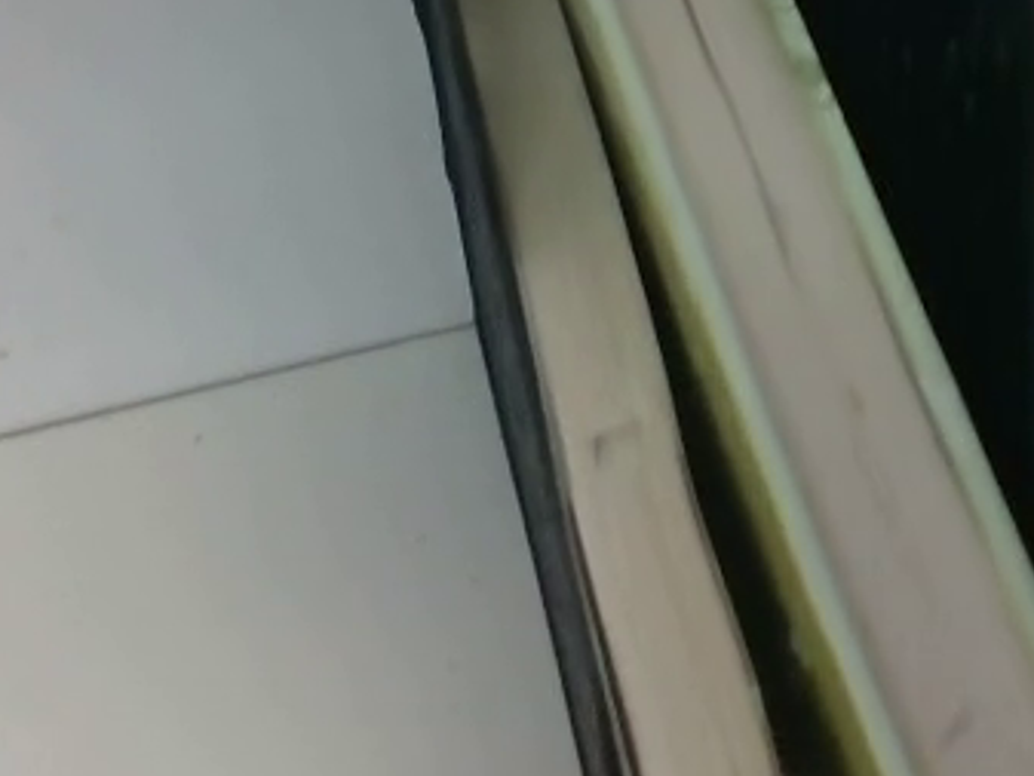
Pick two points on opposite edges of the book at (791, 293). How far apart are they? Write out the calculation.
Real size: about 2.7 cm
Opposite edges: (685, 338), (894, 251)
Apparent size = sqrt((894 - 685)^2 + (338 - 251)^2) = 226 px
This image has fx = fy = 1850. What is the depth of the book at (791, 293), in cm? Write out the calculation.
Distance from the camera = focal length * real size / apparent size = 1850 * 2.7 / 226 = 22.1 cm
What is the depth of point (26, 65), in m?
0.343
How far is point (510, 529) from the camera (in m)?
0.506
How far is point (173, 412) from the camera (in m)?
0.513
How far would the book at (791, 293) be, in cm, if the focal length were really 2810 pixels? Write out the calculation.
Distance from the camera = focal length * real size / apparent size = 2810 * 2.7 / 226 = 33.6 cm
